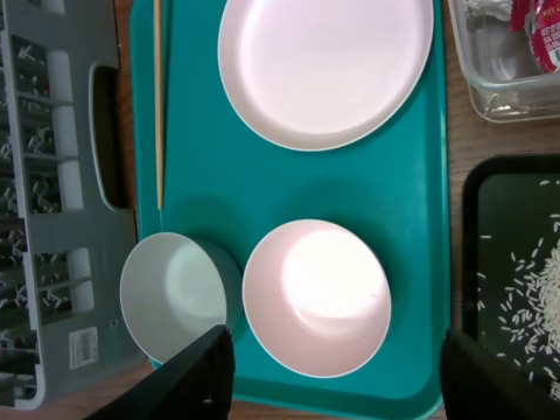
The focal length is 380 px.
- What's the distance from my viewpoint to the teal tray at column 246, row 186?
- 14.0 inches.
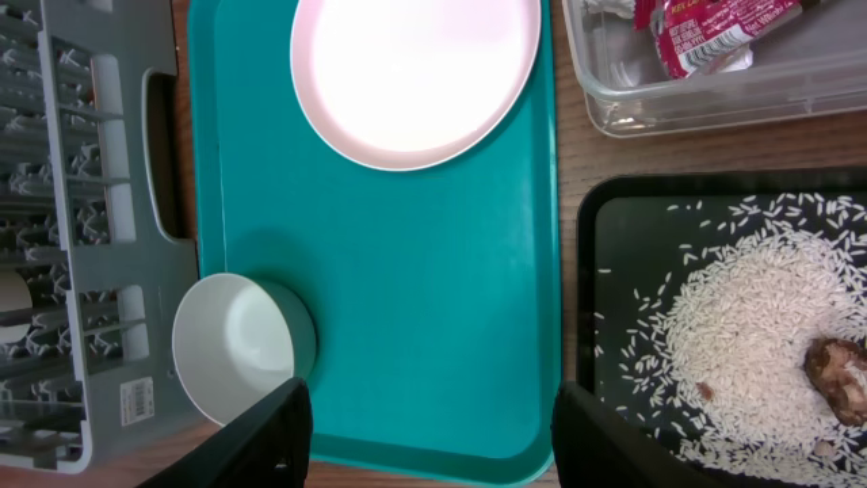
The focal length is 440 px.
- What's the distance from my viewpoint to the white cup at column 241, row 334?
- 15.0 inches.
